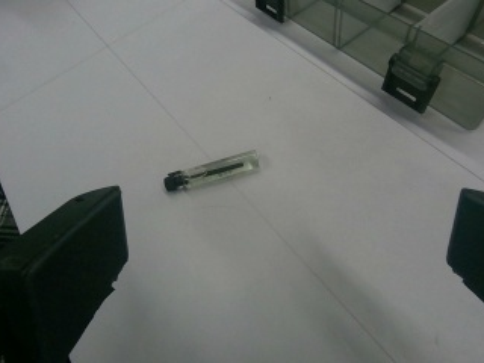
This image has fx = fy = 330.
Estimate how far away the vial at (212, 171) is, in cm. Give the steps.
True size ≈ 5.2 cm
Endpoints: (164, 185), (257, 159)
Size in the image = sqrt((257 - 164)^2 + (185 - 159)^2) = 97 px
Distance = focal length * true size / size in the image = 330 * 5.2 / 97 = 17.7 cm
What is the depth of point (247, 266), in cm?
15.6
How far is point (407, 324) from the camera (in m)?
0.135
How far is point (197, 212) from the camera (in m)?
0.173
